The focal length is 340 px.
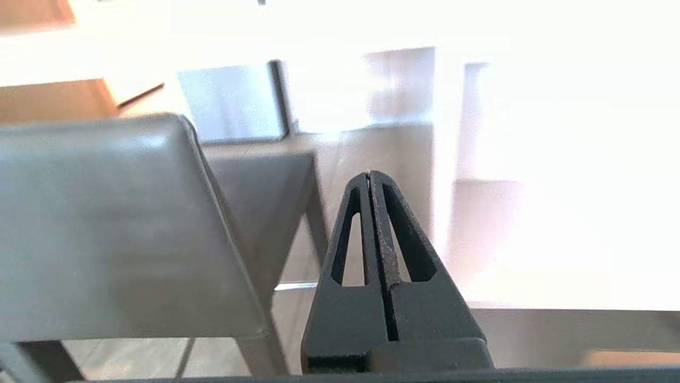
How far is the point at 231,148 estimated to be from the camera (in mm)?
2143

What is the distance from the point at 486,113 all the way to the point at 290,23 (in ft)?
1.634

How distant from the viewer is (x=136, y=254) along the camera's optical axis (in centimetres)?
31.9

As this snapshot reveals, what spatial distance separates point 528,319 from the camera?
80.6 centimetres

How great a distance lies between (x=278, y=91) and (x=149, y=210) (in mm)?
1977

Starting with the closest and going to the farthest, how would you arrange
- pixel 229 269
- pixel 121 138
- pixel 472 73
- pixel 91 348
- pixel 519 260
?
pixel 121 138
pixel 229 269
pixel 519 260
pixel 472 73
pixel 91 348

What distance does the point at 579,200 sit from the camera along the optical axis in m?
0.627

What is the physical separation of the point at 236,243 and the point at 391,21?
0.250 meters

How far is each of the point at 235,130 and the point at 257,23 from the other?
2.101 meters

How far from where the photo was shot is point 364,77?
2100 mm

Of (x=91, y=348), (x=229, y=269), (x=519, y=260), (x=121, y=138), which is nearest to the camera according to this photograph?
(x=121, y=138)

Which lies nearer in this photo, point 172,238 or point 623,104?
point 172,238

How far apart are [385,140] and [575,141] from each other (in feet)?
4.450

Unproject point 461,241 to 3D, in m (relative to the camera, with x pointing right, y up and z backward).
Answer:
(0.198, -0.080, -0.571)

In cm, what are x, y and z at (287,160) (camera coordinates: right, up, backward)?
(-10.5, 6.1, -64.7)

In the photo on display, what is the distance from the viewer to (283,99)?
2.186 m

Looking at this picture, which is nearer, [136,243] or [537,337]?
[136,243]

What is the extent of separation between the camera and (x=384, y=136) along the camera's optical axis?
204.5 cm

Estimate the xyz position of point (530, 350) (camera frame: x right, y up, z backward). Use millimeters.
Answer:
(415, -349, -752)

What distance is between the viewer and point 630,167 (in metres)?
0.687

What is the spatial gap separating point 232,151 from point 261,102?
0.362 meters

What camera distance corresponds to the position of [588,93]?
62.5 cm
